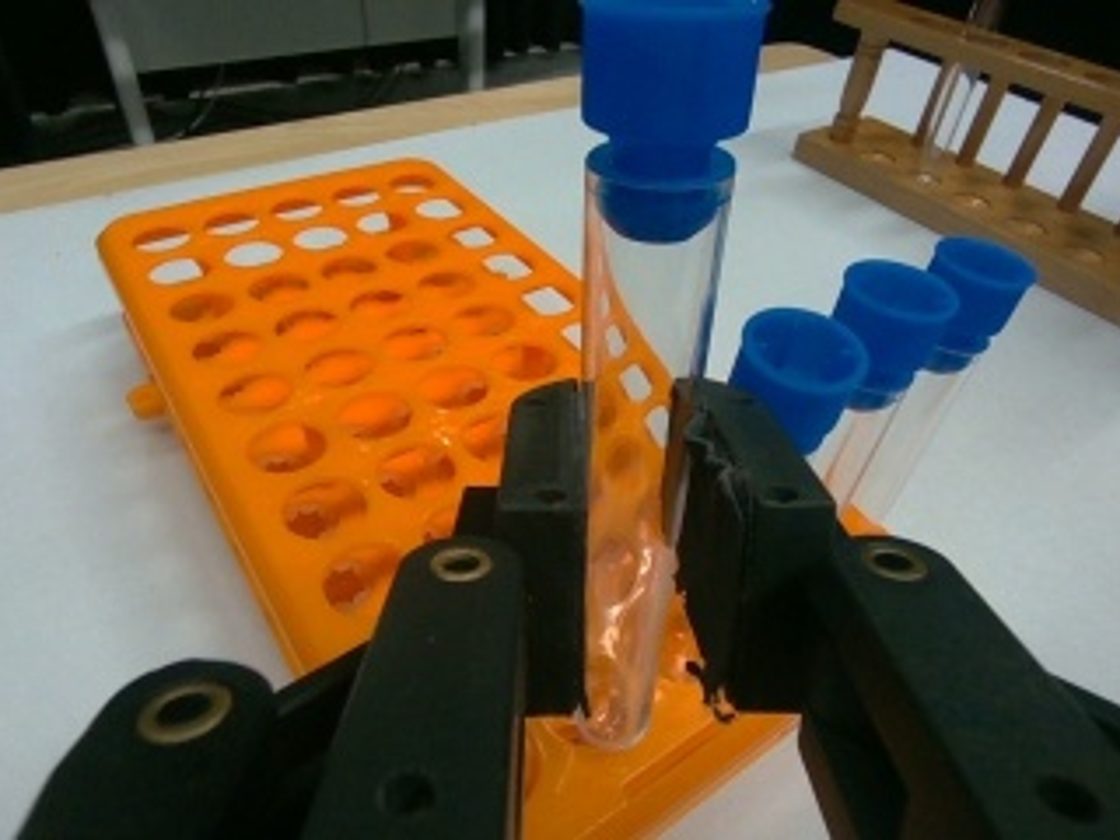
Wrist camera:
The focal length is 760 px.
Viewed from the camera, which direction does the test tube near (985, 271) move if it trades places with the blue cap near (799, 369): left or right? left
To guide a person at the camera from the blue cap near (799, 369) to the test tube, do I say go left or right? right
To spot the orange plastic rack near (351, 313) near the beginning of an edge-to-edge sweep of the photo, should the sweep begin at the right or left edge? left
